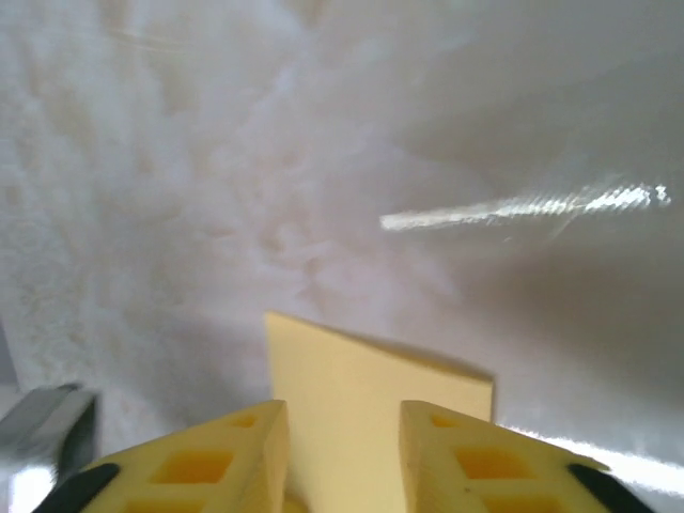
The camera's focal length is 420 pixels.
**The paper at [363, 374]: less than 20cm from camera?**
yes

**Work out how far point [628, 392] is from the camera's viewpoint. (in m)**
0.092m

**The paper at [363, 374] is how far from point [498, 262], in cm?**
6.2cm

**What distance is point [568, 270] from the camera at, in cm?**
9.4cm

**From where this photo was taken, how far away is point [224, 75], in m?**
0.152m

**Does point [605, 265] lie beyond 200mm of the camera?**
no

